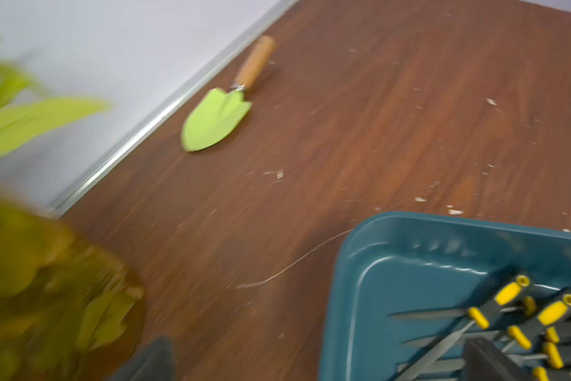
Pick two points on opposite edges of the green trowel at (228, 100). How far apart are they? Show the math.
True size ≈ 19.0 cm
Endpoints: (187, 151), (275, 44)
Apparent size = √((275 − 187)² + (151 − 44)²) = 139 px
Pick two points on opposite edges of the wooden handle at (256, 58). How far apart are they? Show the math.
True size ≈ 8.1 cm
Endpoints: (241, 86), (270, 36)
Apparent size = √((270 − 241)² + (86 − 36)²) = 58 px
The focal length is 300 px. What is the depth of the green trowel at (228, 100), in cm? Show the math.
Distance = focal length × true size / apparent size = 300 × 19.0 / 139 = 41.0 cm
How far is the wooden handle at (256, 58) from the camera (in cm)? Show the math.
Distance = focal length × true size / apparent size = 300 × 8.1 / 58 = 41.9 cm
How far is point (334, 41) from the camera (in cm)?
46.5
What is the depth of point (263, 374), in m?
0.252
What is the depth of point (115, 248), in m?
0.326
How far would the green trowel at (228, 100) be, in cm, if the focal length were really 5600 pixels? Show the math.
Distance = focal length × true size / apparent size = 5600 × 19.0 / 139 = 765.5 cm
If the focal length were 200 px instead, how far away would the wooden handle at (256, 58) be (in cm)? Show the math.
Distance = focal length × true size / apparent size = 200 × 8.1 / 58 = 27.9 cm
